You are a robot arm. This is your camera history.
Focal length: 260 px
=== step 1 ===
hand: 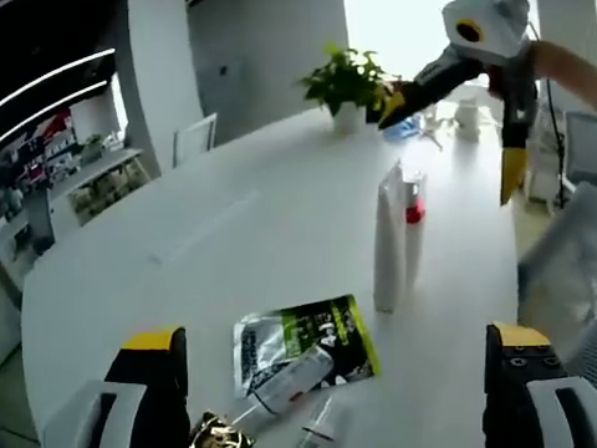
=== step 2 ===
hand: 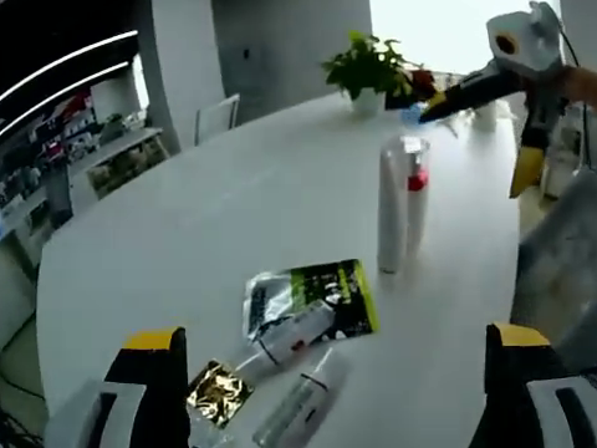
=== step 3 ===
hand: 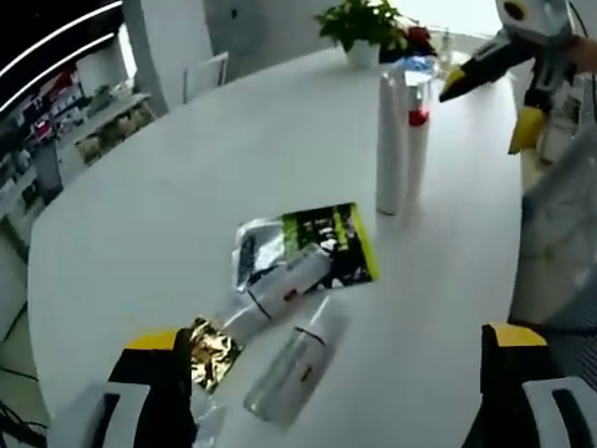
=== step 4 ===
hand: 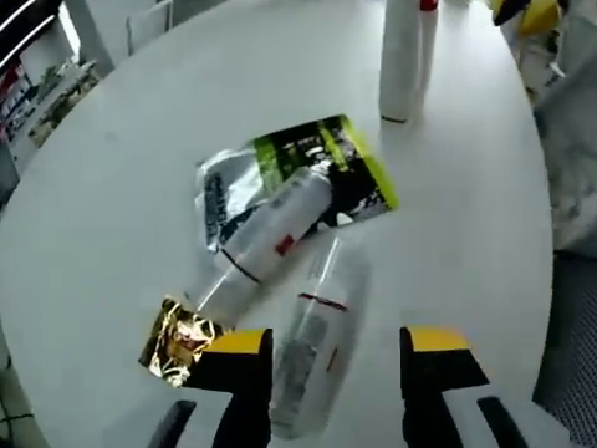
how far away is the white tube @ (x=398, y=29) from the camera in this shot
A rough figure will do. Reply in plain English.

Along the camera's viewing axis, the white tube @ (x=398, y=29) is 5 inches out.

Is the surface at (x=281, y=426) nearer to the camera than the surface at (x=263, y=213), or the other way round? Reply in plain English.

From the camera's viewpoint, the closer of the surface at (x=263, y=213) and the surface at (x=281, y=426) is the surface at (x=281, y=426).

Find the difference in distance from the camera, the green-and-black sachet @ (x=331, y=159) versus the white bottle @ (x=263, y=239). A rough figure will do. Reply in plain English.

Behind the white bottle @ (x=263, y=239), at a greater camera distance, sits the green-and-black sachet @ (x=331, y=159), by 2 inches.

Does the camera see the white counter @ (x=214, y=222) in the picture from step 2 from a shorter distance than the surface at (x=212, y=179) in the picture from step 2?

yes

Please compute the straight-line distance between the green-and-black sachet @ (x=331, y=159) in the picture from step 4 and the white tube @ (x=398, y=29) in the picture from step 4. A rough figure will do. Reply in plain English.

Measured point to point, the green-and-black sachet @ (x=331, y=159) in the picture from step 4 and the white tube @ (x=398, y=29) in the picture from step 4 are 5 inches apart.

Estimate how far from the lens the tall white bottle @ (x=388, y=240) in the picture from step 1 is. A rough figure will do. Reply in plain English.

Measured from the camera, the tall white bottle @ (x=388, y=240) in the picture from step 1 is 8 inches away.

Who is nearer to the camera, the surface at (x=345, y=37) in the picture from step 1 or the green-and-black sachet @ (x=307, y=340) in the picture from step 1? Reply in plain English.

Looking at the surface at (x=345, y=37) in the picture from step 1 and the green-and-black sachet @ (x=307, y=340) in the picture from step 1, the camera sits closer to the green-and-black sachet @ (x=307, y=340) in the picture from step 1.

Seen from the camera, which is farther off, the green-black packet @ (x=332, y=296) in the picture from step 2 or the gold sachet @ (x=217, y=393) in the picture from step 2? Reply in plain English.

Comparing how far the green-black packet @ (x=332, y=296) in the picture from step 2 and the gold sachet @ (x=217, y=393) in the picture from step 2 are from the camera, the farther is the green-black packet.

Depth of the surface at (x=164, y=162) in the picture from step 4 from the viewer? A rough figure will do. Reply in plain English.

The surface at (x=164, y=162) in the picture from step 4 sits 11 inches from the camera.

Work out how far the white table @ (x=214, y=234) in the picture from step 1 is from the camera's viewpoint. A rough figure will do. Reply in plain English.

Looking through the camera, the white table @ (x=214, y=234) in the picture from step 1 is about 21 inches away.

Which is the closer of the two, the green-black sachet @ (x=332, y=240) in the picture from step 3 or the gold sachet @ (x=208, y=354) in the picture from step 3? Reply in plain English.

In the comparison between the green-black sachet @ (x=332, y=240) in the picture from step 3 and the gold sachet @ (x=208, y=354) in the picture from step 3, the closer to the camera is the gold sachet.

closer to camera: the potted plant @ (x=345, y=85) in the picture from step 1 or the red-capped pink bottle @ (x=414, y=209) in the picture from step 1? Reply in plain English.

Out of the potted plant @ (x=345, y=85) in the picture from step 1 and the red-capped pink bottle @ (x=414, y=209) in the picture from step 1, closest to the camera is the red-capped pink bottle.

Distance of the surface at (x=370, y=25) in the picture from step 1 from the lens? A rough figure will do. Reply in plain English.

Measured from the camera, the surface at (x=370, y=25) in the picture from step 1 is 69 inches away.

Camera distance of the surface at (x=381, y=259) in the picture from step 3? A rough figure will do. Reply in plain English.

The distance between the lens and the surface at (x=381, y=259) in the picture from step 3 is 11 inches.

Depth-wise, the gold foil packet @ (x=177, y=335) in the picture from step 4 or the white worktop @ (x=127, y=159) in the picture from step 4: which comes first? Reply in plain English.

Comparing the gold foil packet @ (x=177, y=335) in the picture from step 4 and the white worktop @ (x=127, y=159) in the picture from step 4, the smaller distance from the camera belongs to the gold foil packet.

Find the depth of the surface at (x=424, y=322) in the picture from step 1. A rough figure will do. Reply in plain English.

From the lens, the surface at (x=424, y=322) in the picture from step 1 is about 11 inches away.

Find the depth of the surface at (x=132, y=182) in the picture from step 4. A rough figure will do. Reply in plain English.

Along the camera's viewing axis, the surface at (x=132, y=182) in the picture from step 4 is 10 inches out.

